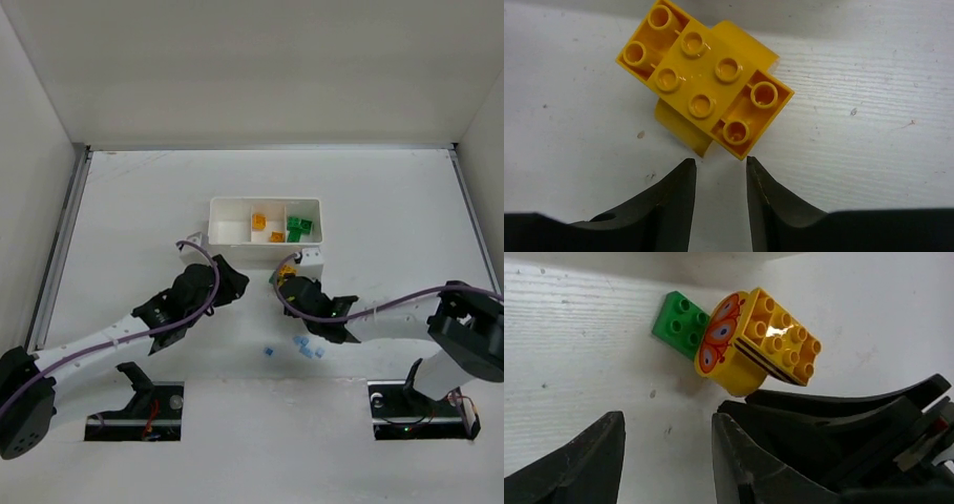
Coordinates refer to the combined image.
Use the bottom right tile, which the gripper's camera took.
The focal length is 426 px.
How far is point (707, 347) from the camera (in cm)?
26.9
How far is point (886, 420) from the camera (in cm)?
19.1
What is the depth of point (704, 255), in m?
0.303
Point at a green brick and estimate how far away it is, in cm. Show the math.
Position in the image: (679, 323)
Edge pixels: (660, 309), (701, 337)
Apparent size = √((701 − 660)² + (337 − 309)²) = 50 px
Real size ≈ 3.2 cm
Distance = focal length × real size / apparent size = 426 × 3.2 / 50 = 27.3 cm
